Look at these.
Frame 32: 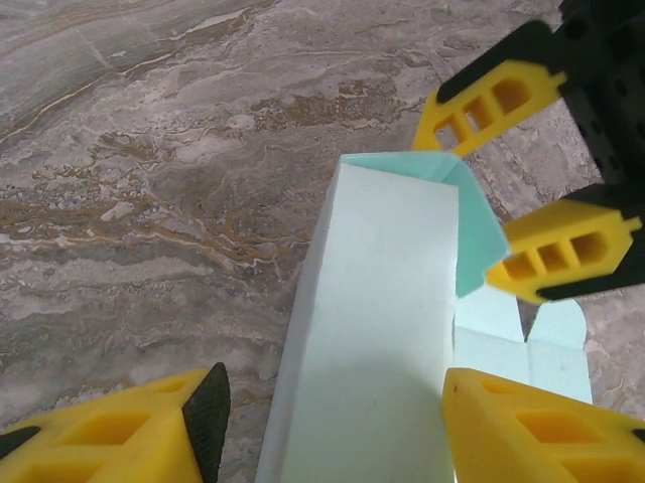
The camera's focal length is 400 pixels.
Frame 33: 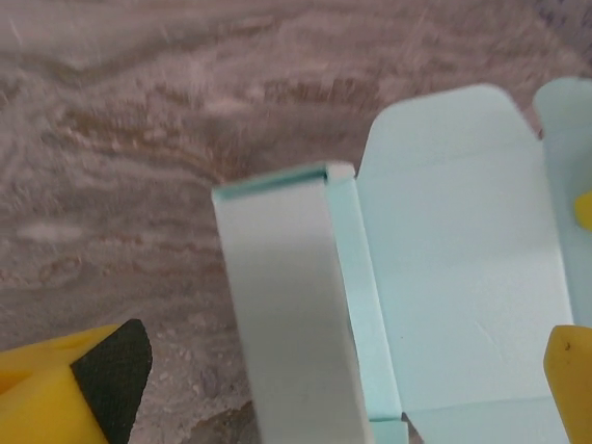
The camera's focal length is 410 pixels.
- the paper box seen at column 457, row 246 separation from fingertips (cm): 14
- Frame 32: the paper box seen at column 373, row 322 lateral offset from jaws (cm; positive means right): +1
